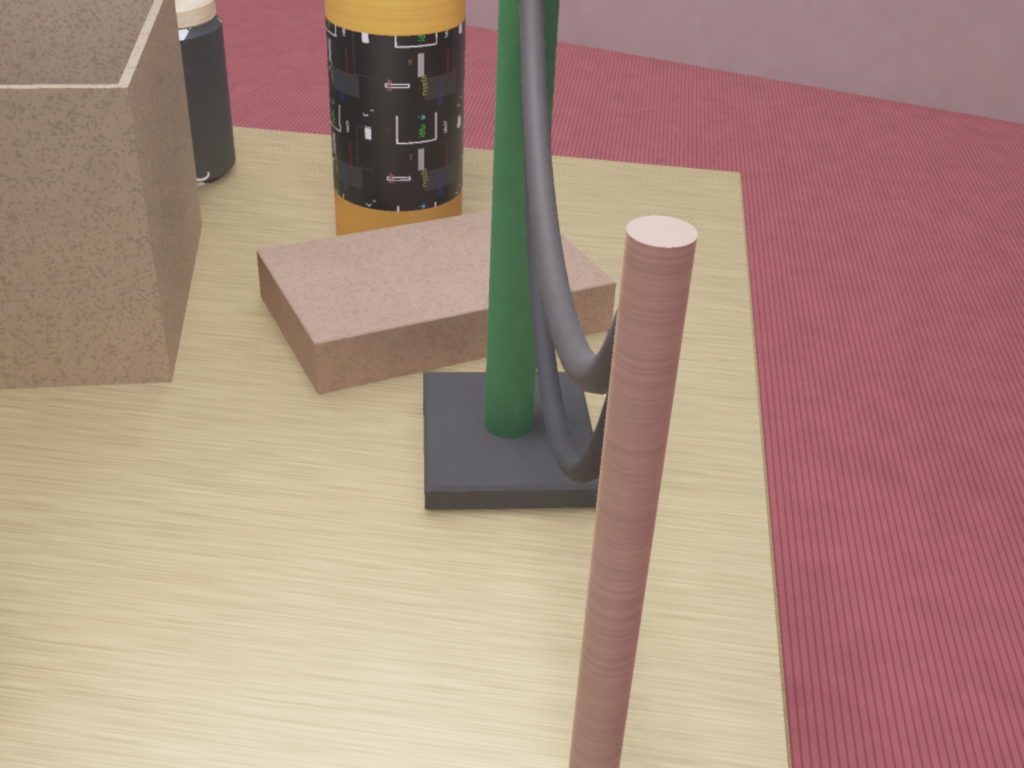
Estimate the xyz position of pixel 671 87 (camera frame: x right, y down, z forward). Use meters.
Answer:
(0.477, -0.887, 3.394)

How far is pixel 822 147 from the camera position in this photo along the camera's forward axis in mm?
3044

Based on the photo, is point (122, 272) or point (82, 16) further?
point (82, 16)

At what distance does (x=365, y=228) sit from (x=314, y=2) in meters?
3.507

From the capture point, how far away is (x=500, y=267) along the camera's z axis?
1.738ft

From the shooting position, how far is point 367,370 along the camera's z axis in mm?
639

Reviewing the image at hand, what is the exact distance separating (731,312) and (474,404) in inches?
8.32

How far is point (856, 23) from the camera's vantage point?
3312 mm

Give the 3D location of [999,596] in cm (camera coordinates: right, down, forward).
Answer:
(70.1, 30.6, 163.1)

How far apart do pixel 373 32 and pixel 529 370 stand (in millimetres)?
251

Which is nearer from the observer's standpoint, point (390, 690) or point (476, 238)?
point (390, 690)

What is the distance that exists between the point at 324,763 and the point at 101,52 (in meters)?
0.497

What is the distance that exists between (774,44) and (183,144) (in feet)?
9.924

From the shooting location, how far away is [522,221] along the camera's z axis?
0.514 m

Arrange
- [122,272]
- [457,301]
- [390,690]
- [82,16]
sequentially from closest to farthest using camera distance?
[390,690] → [122,272] → [457,301] → [82,16]

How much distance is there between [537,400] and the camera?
2.008 ft

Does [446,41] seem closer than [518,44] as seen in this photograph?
No

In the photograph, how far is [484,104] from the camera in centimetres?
320.9

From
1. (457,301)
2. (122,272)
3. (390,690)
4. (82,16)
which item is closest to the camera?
(390,690)

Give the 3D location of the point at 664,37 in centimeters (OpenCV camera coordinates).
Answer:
(48.0, -109.1, 357.1)

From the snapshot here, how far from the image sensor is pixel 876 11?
327.3 centimetres

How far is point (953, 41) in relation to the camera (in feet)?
10.590

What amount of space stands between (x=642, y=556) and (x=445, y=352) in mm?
408
